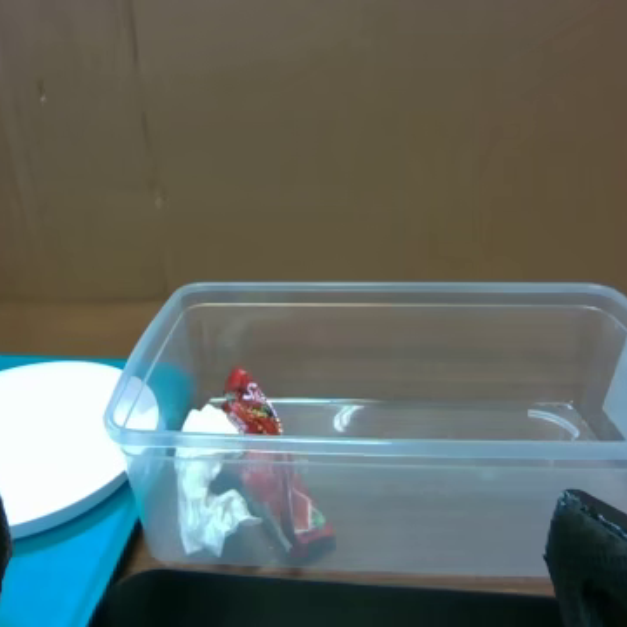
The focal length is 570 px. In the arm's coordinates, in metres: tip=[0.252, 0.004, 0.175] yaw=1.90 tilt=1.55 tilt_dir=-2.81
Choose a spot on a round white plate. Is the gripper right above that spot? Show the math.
Round white plate: pixel (7, 434)
Going straight down, the gripper lands: below the picture
Gap right in the picture ≈ -0.202 m
Gap up in the picture ≈ 0.260 m
Picture right, in the arm's axes = (cos(yaw), sin(yaw)) = (cos(1.90), sin(1.90)) = (-0.323, 0.946)
Picture up, in the arm's axes = (-sin(yaw), cos(yaw)) = (-0.946, -0.323)
Move = gap right · picture right + gap up · picture up = -0.202 · (-0.323, 0.946) + 0.260 · (-0.946, -0.323) = (-0.181, -0.275) m
Target = tip + move = (0.252, 0.004) + (-0.181, -0.275) = (0.071, -0.271) m
Length of the move = √((-0.181)² + (-0.275)²) = 0.329 m
Lined up (within 0.02 m)? 0.329 ≥ 0.02, so no
